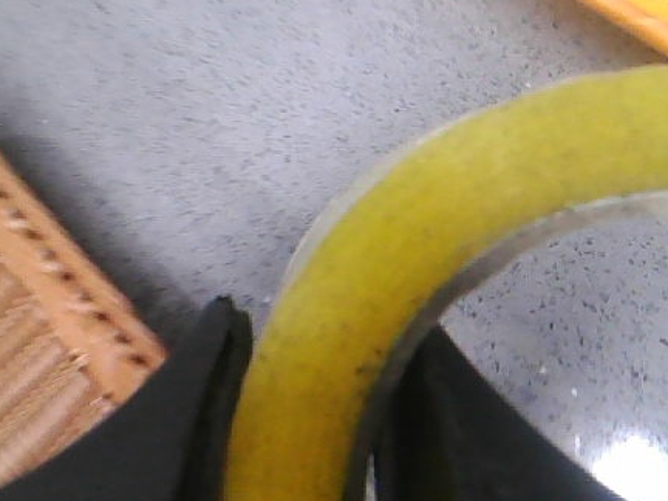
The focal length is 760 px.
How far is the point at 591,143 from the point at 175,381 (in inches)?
2.25

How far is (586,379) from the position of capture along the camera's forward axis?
0.309 metres

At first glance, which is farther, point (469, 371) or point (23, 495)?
point (469, 371)

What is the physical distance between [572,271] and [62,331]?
21.5 centimetres

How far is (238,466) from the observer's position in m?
0.097

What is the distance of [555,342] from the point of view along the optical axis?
313 millimetres

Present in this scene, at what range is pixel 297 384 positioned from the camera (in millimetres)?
95

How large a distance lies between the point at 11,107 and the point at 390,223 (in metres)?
0.332

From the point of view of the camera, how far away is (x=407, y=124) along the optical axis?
34.2cm

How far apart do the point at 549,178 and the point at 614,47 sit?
0.275 meters

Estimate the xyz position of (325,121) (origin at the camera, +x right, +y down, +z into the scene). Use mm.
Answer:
(-4, -60, 348)

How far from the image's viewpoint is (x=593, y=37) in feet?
1.103

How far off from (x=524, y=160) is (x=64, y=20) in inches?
13.58

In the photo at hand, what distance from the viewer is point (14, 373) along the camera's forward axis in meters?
0.331

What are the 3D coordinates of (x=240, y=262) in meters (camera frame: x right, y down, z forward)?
(-0.042, 0.005, 0.340)

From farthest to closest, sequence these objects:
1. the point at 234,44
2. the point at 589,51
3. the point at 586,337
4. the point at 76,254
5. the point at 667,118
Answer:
the point at 234,44, the point at 589,51, the point at 586,337, the point at 76,254, the point at 667,118

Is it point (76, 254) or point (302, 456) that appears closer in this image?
point (302, 456)

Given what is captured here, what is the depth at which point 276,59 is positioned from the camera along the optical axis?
1.172 ft

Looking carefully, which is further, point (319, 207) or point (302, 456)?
point (319, 207)

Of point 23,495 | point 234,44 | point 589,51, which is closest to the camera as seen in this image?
point 23,495

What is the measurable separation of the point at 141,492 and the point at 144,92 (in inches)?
12.58

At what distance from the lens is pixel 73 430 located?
322 mm

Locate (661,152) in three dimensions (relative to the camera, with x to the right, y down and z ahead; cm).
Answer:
(3.8, -1.2, 8.9)
